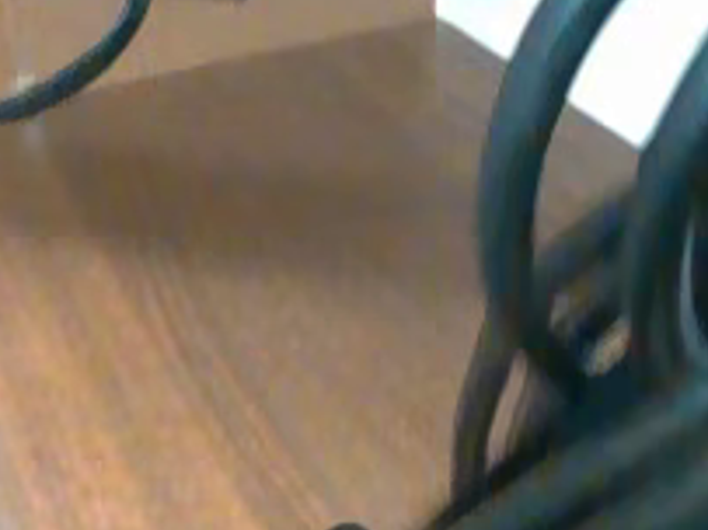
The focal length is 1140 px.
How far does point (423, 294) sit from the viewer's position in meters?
0.754

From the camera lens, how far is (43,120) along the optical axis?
973 mm

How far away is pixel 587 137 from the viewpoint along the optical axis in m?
0.903

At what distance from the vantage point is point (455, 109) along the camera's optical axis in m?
0.973

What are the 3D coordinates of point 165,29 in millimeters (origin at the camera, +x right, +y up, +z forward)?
(-169, 214, 1027)

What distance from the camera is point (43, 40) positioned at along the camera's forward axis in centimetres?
97.7

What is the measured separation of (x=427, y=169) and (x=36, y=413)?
0.366 meters

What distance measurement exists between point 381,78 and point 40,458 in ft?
1.702

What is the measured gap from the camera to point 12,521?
1.972 ft

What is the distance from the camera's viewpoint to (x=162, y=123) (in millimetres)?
963

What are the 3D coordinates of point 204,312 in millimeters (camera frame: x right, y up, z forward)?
(-95, -29, 745)

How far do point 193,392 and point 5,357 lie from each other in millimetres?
123

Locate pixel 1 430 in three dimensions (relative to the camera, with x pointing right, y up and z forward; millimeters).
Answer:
(-196, -92, 656)

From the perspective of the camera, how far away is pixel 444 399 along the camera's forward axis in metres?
0.667

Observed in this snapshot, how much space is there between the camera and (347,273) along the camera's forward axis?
0.775 metres
